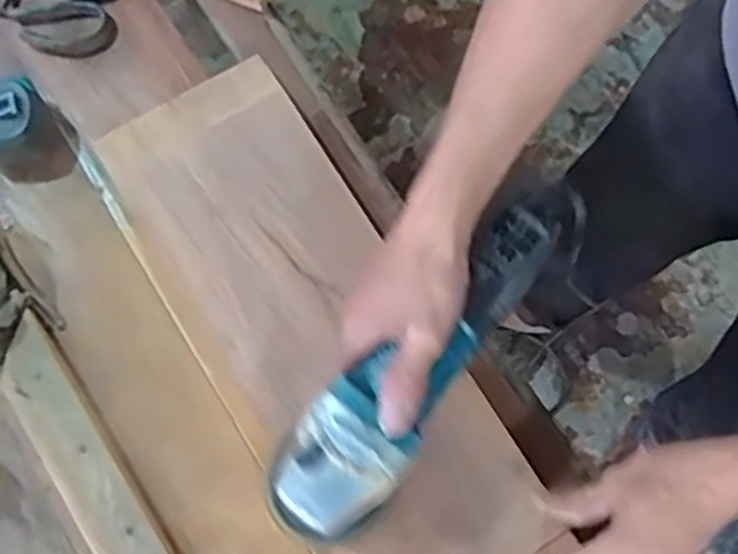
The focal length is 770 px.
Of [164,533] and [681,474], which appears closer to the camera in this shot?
[681,474]

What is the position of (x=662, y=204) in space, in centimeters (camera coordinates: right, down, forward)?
(30.6, -7.5, 80.6)

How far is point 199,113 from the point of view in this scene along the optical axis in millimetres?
638

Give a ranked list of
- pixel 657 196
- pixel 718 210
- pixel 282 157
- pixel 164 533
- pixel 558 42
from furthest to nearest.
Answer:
pixel 657 196 > pixel 718 210 > pixel 282 157 > pixel 164 533 > pixel 558 42

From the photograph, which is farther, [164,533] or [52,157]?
[52,157]

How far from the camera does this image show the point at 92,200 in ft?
2.132

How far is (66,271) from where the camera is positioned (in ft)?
2.056

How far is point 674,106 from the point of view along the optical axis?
0.663 m

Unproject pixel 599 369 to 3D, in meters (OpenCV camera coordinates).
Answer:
(0.401, 0.162, 1.332)

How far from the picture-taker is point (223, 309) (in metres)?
0.592

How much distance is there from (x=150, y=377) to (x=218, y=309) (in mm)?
73

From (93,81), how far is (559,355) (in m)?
0.926

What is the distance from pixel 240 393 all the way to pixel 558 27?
0.329 meters

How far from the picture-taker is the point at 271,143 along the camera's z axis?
62.9 centimetres

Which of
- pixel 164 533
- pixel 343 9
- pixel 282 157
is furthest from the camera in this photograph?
pixel 343 9

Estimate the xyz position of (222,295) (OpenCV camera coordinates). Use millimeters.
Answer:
(-113, 15, 596)

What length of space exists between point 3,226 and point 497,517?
451mm

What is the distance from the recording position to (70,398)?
1.870 feet

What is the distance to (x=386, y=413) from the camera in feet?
1.498

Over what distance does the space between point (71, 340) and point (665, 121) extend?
1.757 feet

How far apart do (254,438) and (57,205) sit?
10.38 inches

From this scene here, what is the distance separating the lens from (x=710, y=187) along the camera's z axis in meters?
0.689

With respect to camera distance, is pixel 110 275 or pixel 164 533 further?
pixel 110 275
